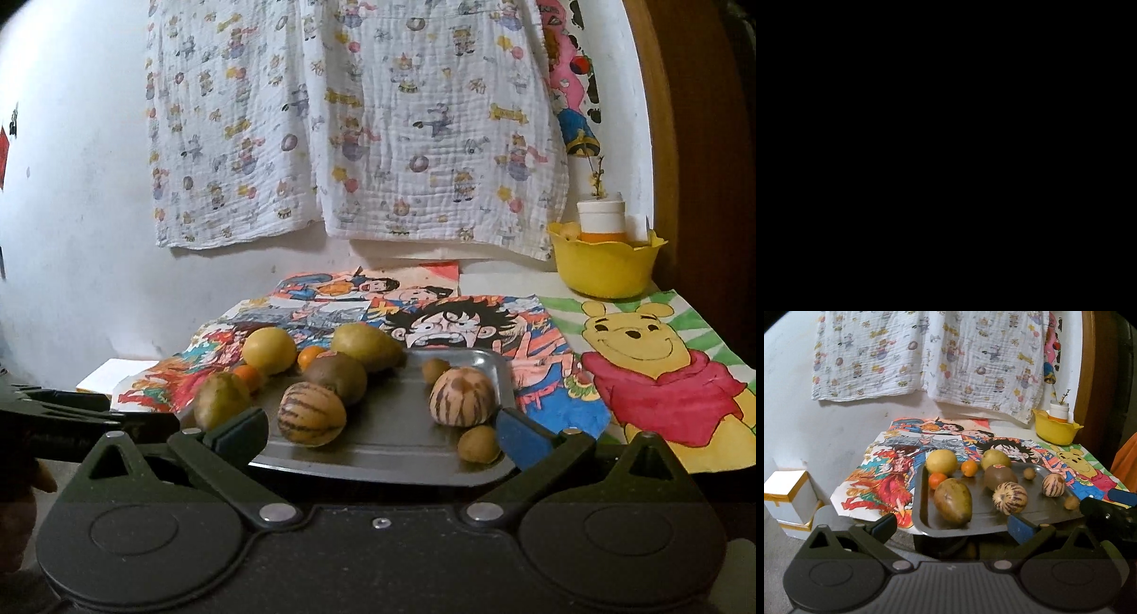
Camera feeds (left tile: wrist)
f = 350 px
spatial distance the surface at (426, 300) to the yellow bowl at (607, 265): 0.29 m
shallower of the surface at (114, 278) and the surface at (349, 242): The surface at (349, 242)
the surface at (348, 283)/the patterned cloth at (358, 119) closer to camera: The patterned cloth at (358, 119)
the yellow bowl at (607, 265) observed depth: 0.43 m
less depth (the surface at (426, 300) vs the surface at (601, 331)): The surface at (601, 331)
